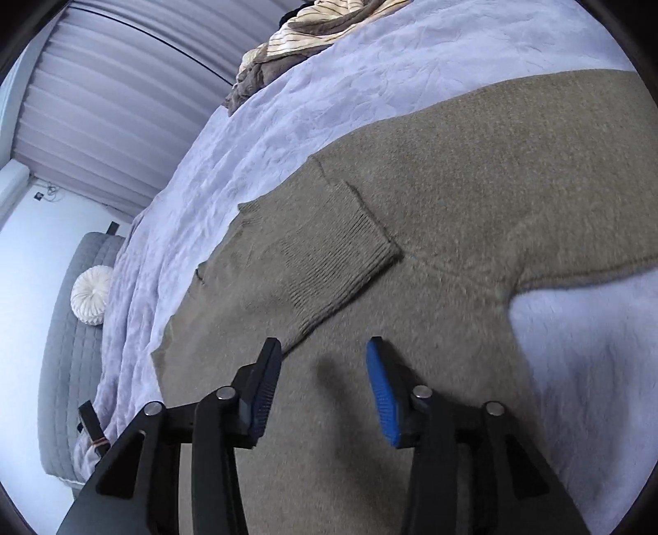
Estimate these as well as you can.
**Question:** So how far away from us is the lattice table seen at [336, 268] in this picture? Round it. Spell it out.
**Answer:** can't see any lattice table

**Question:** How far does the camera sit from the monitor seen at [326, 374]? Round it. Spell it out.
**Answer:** monitor not visible

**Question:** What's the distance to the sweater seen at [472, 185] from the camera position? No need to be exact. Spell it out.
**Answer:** one hundred five millimetres

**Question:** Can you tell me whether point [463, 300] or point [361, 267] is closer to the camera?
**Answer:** point [463, 300]

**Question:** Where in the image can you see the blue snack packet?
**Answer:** not found

